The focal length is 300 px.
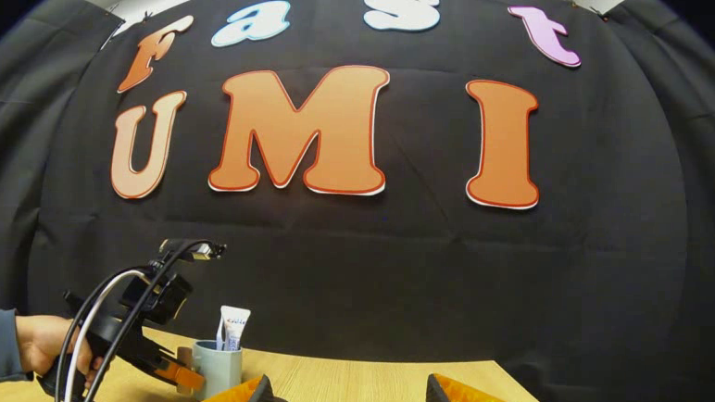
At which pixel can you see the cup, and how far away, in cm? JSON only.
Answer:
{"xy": [218, 365], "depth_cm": 30.8}

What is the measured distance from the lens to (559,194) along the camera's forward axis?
50.3 centimetres

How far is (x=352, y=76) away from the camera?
0.56 m

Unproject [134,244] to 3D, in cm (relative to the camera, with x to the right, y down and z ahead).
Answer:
(-57.0, 9.7, 59.5)

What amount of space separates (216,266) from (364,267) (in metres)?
0.32

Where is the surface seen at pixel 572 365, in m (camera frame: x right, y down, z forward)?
(0.535, 0.409, 0.462)

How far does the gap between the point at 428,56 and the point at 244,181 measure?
0.48 meters

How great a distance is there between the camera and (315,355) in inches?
21.41

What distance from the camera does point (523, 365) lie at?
490 millimetres

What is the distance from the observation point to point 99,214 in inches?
24.41

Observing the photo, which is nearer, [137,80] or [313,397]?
[313,397]

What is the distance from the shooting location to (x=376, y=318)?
53.8cm

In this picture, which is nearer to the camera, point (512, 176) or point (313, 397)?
point (313, 397)

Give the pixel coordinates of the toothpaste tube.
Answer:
(232,325)

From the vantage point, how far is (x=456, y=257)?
1.720 ft

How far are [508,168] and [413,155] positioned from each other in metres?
0.19

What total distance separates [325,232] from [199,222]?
0.937 feet

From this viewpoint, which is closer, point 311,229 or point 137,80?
point 311,229

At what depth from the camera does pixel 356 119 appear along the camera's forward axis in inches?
21.46
